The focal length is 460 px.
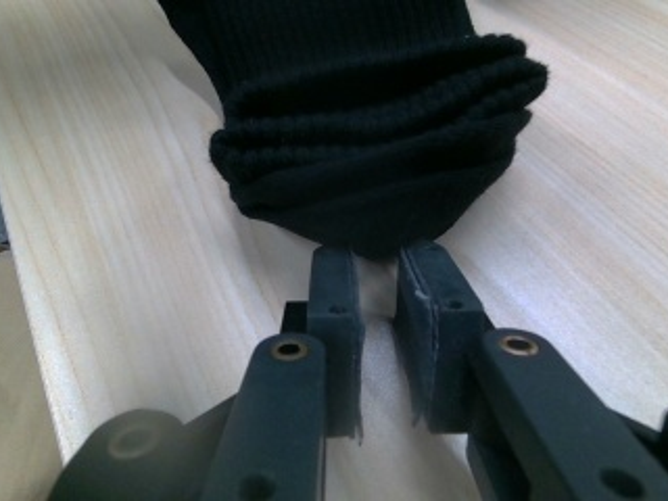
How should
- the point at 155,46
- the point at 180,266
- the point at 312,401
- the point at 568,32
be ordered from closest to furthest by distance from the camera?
1. the point at 312,401
2. the point at 180,266
3. the point at 568,32
4. the point at 155,46

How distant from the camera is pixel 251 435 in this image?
0.05 metres

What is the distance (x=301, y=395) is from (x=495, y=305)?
7.1 centimetres

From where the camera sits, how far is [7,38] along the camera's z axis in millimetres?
203

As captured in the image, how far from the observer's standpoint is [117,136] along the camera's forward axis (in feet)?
0.52

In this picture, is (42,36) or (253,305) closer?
(253,305)

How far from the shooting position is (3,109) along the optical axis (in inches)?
6.95

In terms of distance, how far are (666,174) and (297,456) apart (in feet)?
0.43

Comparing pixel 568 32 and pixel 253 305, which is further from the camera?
pixel 568 32

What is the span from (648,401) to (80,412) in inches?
5.12

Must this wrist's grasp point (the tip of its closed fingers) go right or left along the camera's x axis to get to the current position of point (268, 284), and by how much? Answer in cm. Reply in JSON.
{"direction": "left", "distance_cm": 2.7}

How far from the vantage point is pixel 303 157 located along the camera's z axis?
83 millimetres

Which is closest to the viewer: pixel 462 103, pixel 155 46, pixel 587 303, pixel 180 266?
pixel 462 103

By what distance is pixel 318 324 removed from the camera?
0.223 feet

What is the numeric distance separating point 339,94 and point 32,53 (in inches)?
6.99

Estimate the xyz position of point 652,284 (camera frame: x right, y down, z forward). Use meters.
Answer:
(0.077, 0.008, 0.108)

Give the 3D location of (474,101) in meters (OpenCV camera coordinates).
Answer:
(0.026, -0.028, 0.085)

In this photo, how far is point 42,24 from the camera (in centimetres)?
20.5

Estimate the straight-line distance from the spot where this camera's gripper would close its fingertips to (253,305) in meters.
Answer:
0.03

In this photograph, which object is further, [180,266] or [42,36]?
[42,36]

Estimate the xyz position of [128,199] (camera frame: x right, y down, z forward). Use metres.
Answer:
(-0.065, -0.016, 0.144)

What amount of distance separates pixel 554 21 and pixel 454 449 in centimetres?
15.1

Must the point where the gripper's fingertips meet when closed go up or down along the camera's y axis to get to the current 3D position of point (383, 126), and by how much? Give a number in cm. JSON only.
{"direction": "up", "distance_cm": 2.9}

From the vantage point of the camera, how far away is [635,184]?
0.404 ft

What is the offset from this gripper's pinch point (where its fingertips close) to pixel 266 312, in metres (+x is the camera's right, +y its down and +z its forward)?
(-0.027, 0.010, 0.006)

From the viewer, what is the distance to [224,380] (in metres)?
0.11
